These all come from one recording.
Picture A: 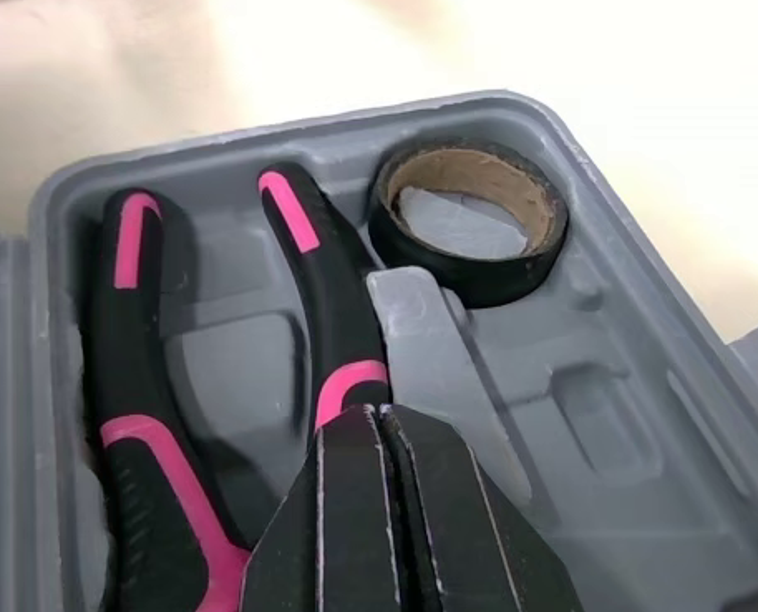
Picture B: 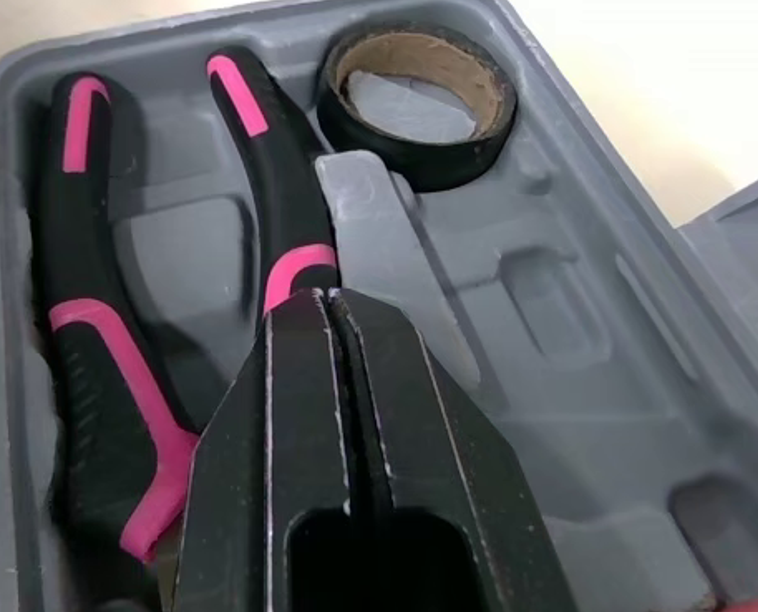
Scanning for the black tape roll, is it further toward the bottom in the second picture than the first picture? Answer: no
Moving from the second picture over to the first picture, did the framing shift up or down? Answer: up
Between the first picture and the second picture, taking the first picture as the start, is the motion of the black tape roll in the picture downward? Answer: no
